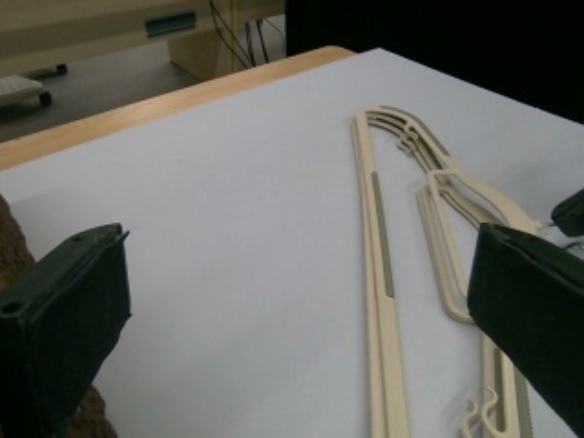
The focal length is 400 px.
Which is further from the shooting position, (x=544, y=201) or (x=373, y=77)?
(x=373, y=77)

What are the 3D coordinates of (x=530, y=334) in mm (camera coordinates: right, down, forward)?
(46, 23, 81)

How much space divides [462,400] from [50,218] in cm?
34.8

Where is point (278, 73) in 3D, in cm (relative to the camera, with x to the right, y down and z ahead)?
(-2.3, -22.9, 62.5)

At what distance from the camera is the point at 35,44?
3.900 ft

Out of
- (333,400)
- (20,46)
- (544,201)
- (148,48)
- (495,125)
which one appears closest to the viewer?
(333,400)

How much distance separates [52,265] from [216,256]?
0.250 metres

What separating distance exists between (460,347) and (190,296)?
19.0 cm

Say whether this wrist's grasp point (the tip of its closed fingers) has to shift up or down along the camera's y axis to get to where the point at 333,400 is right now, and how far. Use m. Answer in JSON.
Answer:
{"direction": "down", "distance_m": 0.102}

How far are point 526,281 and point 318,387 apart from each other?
0.191 m

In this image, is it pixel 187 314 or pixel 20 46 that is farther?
pixel 20 46

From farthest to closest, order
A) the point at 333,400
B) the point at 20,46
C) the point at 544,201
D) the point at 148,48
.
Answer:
the point at 148,48, the point at 20,46, the point at 544,201, the point at 333,400

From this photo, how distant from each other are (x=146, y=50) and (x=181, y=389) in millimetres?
2328

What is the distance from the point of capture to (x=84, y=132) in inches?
18.57

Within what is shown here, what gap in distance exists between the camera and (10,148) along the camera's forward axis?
43.8cm

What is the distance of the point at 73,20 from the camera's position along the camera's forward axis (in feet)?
4.027

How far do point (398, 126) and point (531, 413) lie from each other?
1.064 ft

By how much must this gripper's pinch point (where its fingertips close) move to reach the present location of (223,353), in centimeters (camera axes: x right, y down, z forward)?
(-4.5, 8.0, 14.2)

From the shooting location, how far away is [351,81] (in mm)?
582

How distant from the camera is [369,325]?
0.917 feet

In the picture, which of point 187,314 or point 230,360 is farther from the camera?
point 187,314

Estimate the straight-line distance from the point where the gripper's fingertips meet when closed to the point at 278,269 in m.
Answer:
0.203

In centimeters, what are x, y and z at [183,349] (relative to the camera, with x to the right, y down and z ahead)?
(-7.2, 8.6, 25.5)

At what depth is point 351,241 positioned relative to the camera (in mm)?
342

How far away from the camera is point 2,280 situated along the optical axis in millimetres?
133

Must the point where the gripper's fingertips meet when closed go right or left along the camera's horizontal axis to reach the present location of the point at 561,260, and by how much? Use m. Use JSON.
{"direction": "right", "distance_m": 0.051}

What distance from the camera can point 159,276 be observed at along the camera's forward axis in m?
0.298
